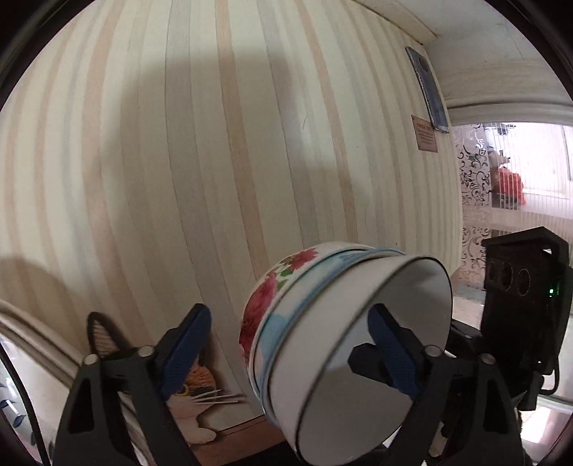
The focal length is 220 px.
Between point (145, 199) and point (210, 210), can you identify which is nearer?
point (145, 199)

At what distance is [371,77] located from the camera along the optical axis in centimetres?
17.9

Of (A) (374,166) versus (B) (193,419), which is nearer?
(B) (193,419)

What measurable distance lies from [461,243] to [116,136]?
0.539 meters

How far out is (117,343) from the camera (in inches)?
4.07

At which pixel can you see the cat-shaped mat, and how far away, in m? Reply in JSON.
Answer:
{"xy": [193, 394], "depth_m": 0.133}

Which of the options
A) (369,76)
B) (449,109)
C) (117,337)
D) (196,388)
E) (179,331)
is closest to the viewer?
(179,331)

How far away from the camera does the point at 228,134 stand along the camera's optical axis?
125 millimetres

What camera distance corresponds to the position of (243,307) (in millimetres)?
147

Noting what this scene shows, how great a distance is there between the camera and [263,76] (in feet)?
0.418

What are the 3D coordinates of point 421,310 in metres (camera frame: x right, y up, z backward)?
(0.085, -0.042, -0.115)

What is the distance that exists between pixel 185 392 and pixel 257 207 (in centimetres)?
15.3

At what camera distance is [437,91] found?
0.252 m

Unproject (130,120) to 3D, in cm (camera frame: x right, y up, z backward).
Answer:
(-9.5, 7.5, -9.2)

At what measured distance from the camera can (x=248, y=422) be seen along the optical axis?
16.2cm

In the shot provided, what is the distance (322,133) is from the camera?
15.8cm

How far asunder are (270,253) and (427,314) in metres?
0.114

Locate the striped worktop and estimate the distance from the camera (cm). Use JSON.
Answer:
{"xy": [215, 161], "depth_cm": 12.4}

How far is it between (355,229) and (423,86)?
0.282 meters
